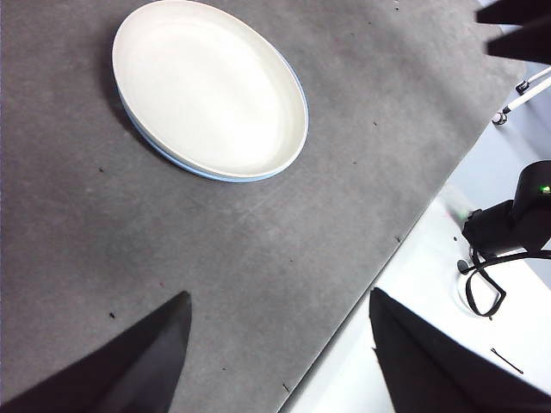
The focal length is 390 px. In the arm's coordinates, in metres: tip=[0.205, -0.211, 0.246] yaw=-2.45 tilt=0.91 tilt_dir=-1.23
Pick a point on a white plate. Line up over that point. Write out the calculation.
White plate: pixel (217, 99)
Going straight down, the gripper lands at: (167, 367)
Gap right in the picture ≈ 0.016 m
Gap up in the picture ≈ 0.265 m
Picture right, in the arm's axes = (cos(yaw), sin(yaw)) = (cos(-2.45), sin(-2.45)) = (-0.770, -0.638)
Picture up, in the arm's axes = (-sin(yaw), cos(yaw)) = (0.638, -0.770)
Move = gap right × picture right + gap up × picture up = 0.016 × (-0.770, -0.638) + 0.265 × (0.638, -0.770) = (0.157, -0.214) m
New position = tip + move = (0.205, -0.211) + (0.157, -0.214) = (0.362, -0.425) m
Length of the move = √(0.157² + (-0.214)²) = 0.265 m
Lined up to begin with (within 0.02 m)? 0.265 ≥ 0.02, so no
